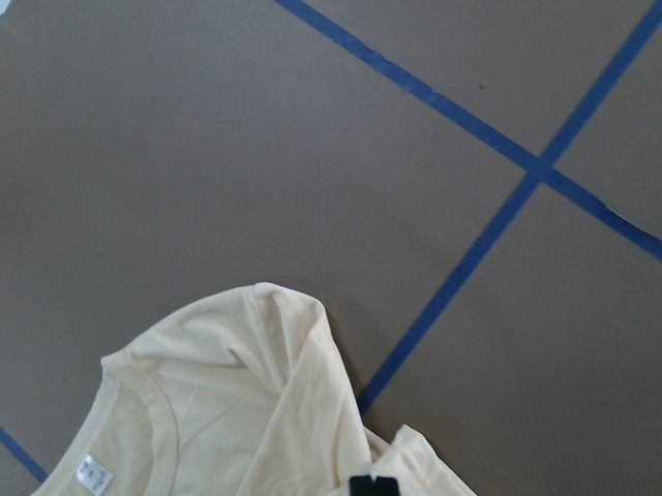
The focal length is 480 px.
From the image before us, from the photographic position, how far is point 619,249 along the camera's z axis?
0.277 m

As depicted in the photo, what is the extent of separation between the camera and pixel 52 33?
371mm

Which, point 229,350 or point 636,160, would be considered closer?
point 636,160

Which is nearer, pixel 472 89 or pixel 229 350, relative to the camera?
pixel 472 89

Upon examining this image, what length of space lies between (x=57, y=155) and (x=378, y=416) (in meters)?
0.308

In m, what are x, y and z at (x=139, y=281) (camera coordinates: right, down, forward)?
(-0.142, 0.026, 0.351)

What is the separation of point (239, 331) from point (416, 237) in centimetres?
13.7

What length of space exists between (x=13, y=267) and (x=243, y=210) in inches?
7.91

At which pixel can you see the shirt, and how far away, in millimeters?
[229, 403], 324 millimeters

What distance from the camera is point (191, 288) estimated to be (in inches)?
13.44

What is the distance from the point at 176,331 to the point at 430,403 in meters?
0.179

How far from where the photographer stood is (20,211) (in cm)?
37.8

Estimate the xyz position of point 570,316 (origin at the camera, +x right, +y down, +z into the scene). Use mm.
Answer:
(141, 42, 283)

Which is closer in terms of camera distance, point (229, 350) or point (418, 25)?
point (418, 25)

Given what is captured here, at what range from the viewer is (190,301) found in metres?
0.341

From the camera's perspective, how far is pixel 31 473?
0.375m

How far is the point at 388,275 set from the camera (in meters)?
0.309

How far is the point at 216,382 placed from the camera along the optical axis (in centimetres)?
32.9
